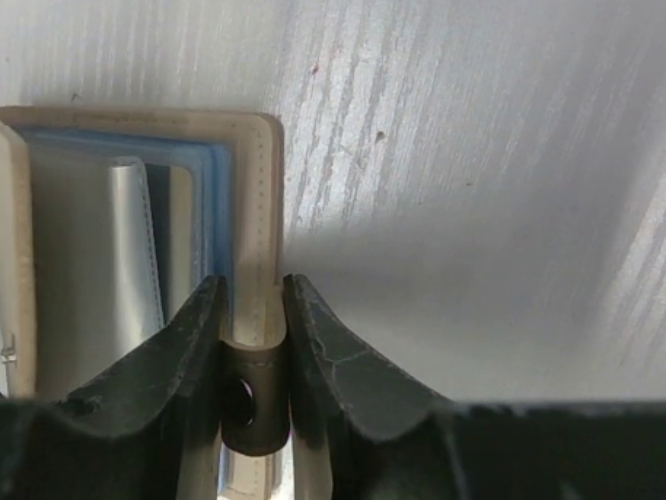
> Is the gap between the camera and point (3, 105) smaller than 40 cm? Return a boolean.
true
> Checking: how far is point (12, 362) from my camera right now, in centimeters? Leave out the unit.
18
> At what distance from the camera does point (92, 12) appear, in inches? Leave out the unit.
6
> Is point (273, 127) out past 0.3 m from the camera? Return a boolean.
false
